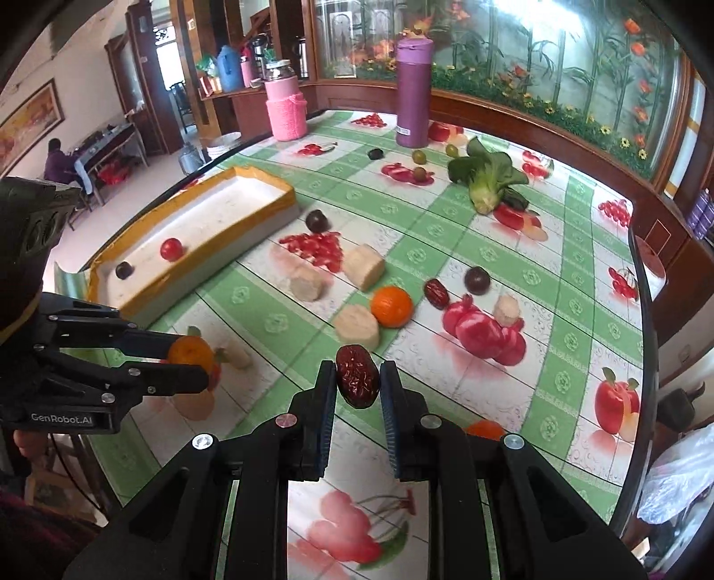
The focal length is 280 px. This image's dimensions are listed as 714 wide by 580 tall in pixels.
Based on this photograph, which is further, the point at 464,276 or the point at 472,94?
the point at 472,94

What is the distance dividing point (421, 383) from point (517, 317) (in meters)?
0.110

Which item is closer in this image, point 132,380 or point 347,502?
point 132,380

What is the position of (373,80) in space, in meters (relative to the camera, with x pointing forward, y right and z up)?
(1.051, 0.096, 1.086)

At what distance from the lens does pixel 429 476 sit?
0.215ft

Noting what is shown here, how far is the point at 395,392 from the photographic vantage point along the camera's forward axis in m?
0.097

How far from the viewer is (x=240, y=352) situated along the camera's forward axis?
9.00 inches

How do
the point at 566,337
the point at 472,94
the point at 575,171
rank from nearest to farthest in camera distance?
the point at 566,337 < the point at 575,171 < the point at 472,94

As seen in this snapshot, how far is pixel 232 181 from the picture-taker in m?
0.404

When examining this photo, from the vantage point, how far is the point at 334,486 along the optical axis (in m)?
0.162

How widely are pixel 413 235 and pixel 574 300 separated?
0.212m

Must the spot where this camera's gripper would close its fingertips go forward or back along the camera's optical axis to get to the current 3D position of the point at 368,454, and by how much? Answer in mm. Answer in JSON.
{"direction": "forward", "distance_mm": 46}

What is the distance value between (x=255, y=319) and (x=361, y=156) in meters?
0.347

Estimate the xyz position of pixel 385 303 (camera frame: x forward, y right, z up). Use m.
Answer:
(0.220, 0.025, -0.004)

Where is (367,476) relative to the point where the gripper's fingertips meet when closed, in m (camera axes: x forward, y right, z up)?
(0.037, 0.008, -0.091)

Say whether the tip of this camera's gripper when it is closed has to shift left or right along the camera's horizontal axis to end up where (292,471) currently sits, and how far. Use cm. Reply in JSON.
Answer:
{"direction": "left", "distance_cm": 1.9}

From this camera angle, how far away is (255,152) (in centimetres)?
49.3

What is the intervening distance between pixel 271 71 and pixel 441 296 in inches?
20.97

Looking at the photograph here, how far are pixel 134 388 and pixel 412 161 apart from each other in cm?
48.0

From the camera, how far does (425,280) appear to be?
0.879ft

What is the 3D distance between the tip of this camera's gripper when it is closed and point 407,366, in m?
0.099

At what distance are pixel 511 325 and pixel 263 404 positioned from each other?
0.233m

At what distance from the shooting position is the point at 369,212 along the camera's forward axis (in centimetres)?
33.5

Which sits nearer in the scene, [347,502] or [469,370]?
[347,502]

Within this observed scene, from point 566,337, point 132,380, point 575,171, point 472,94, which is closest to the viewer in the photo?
point 132,380

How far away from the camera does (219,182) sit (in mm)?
390

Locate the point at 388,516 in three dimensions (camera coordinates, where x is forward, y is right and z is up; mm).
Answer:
(145, 24, -153)
